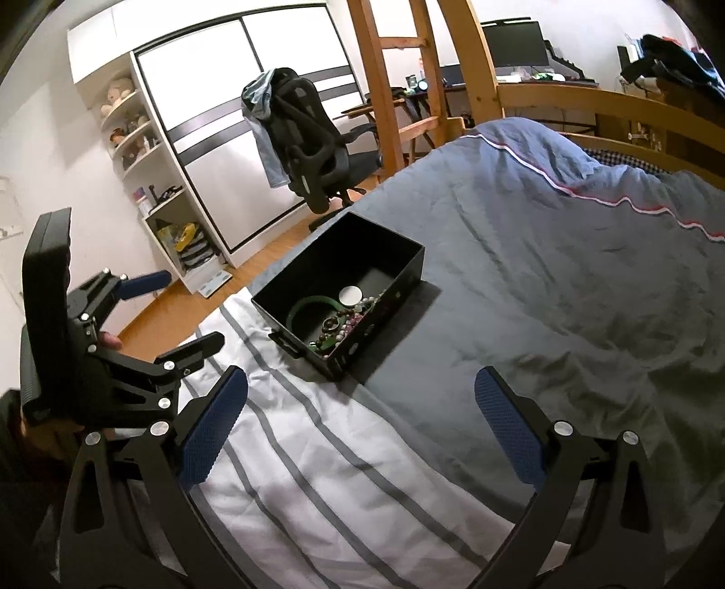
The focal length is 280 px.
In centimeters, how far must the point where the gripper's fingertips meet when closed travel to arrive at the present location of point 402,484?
13.0

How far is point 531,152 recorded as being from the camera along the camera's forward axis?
41.5 cm

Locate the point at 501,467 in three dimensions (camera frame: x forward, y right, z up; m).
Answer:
(0.168, 0.109, -0.136)

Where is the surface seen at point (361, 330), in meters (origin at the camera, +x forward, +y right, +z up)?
(0.286, -0.001, -0.038)

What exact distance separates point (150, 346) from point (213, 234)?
0.966m

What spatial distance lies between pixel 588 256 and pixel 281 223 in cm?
213.9

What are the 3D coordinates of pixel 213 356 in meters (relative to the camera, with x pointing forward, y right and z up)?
(0.301, -0.182, -0.077)

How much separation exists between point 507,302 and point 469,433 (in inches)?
6.14

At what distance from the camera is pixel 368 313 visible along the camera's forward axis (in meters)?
0.278

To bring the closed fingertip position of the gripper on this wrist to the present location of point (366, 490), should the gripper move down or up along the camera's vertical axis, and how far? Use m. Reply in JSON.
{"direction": "down", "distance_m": 0.123}

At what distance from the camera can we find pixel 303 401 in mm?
263

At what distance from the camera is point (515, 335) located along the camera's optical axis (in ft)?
0.833

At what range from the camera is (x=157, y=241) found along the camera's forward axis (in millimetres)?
1684

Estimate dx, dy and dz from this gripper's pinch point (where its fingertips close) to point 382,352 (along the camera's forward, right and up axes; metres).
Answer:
(0.169, 0.020, -0.028)

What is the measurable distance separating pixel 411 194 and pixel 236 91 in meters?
2.015

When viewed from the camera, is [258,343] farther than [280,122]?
No

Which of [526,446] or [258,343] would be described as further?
[258,343]

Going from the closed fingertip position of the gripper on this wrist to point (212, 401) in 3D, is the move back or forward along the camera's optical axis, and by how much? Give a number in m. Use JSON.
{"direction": "back", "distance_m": 0.048}

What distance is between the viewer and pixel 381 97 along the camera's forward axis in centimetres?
55.4

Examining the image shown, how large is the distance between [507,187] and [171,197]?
2108mm

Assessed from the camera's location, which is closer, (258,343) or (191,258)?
(258,343)

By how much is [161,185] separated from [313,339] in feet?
7.255

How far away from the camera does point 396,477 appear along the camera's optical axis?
18.8cm

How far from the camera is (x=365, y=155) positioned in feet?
5.050

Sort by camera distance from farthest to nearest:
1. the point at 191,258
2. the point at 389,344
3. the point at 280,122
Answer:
the point at 191,258 → the point at 280,122 → the point at 389,344

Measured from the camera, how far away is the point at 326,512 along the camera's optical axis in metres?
0.177

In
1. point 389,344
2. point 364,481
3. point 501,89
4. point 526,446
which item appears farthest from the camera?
point 501,89
